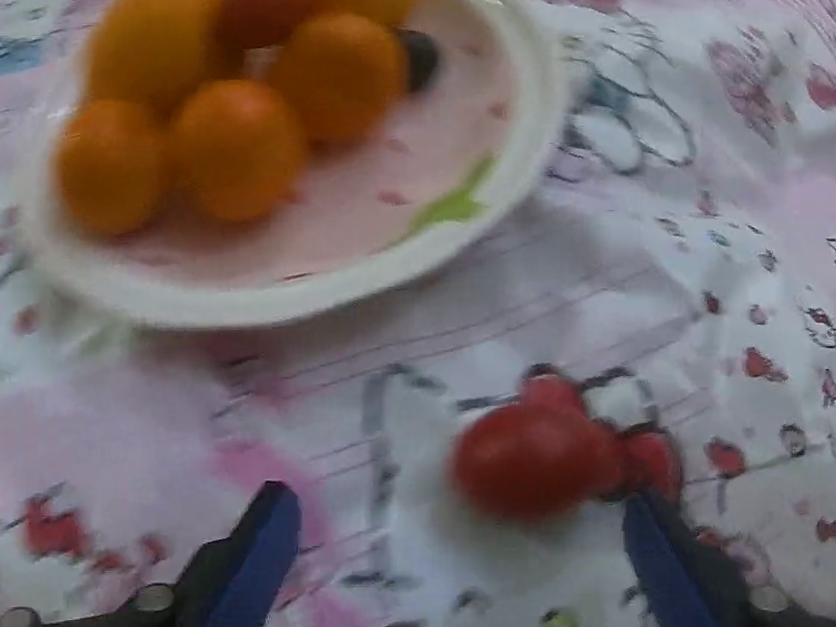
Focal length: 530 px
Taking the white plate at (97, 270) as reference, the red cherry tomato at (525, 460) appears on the right side in the photo.
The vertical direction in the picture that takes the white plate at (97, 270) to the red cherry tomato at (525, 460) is down.
